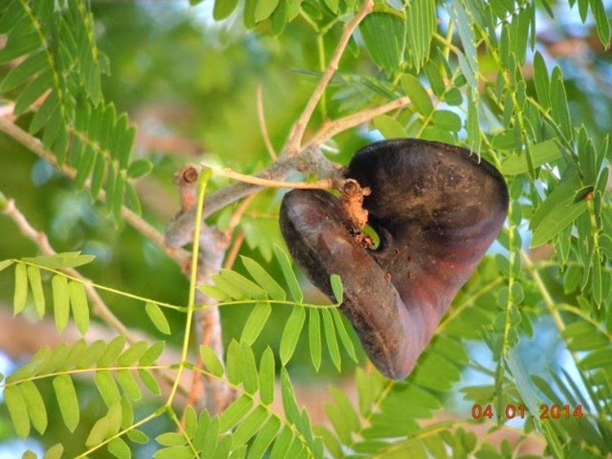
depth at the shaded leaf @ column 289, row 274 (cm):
40.3
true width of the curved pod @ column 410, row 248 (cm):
5.8
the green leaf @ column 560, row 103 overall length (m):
0.021
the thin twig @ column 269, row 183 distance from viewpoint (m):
0.401
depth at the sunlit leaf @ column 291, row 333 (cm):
40.9
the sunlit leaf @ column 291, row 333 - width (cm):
0.5
